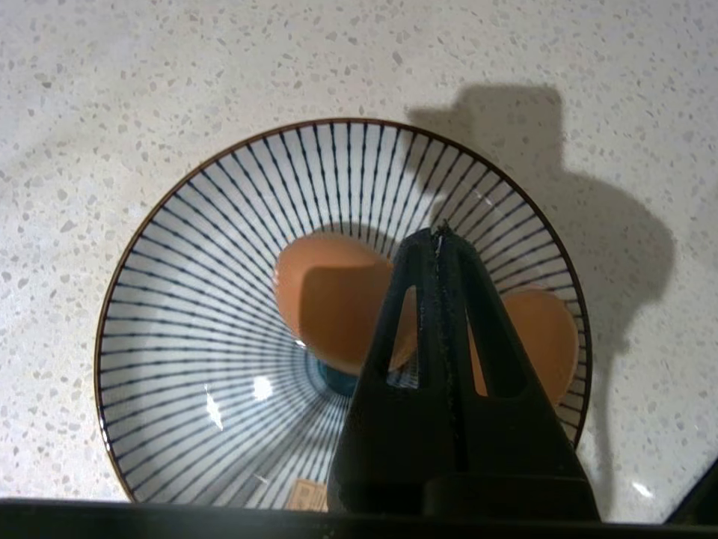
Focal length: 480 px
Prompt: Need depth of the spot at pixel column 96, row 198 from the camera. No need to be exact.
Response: Maybe 21 centimetres.

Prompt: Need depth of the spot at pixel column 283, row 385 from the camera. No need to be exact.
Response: Maybe 20 centimetres.

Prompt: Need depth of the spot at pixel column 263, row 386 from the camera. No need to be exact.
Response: Maybe 20 centimetres.

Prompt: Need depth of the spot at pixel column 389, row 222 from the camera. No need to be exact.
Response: Maybe 19 centimetres.

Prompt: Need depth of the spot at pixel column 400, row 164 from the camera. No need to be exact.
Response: Maybe 18 centimetres.

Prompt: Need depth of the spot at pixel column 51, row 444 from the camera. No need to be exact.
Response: Maybe 20 centimetres.

